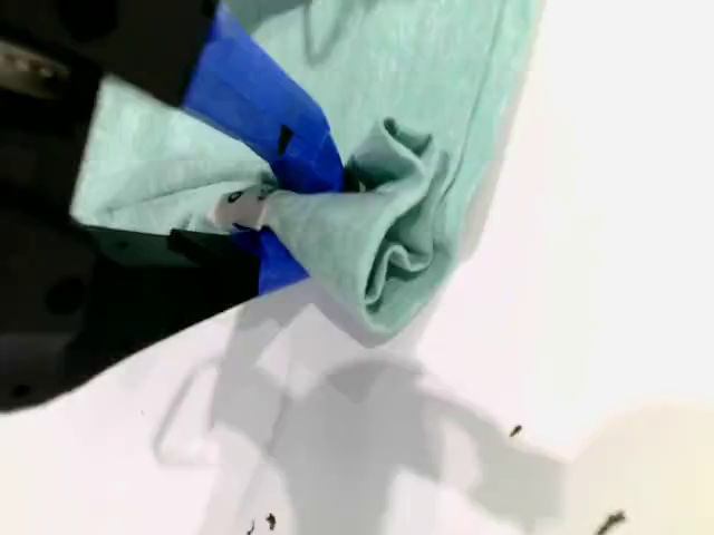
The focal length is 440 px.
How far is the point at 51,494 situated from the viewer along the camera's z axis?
18.3 cm

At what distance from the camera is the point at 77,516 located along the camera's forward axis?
6.74 inches

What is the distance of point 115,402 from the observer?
17.5 cm

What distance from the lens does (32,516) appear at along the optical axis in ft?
0.611

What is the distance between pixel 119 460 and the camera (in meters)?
0.166

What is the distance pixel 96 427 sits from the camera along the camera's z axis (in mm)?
177

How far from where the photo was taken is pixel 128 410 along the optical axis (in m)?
0.169
